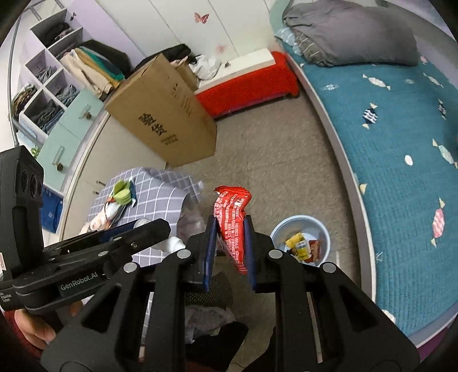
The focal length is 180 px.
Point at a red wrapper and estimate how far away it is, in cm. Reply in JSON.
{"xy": [232, 199], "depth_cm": 12.2}
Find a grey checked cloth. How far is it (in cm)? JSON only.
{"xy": [161, 191], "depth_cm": 39.0}
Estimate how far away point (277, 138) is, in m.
1.199
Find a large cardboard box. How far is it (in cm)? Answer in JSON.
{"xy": [155, 104], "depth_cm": 94.3}
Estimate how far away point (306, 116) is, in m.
1.174
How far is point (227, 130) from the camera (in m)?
1.460
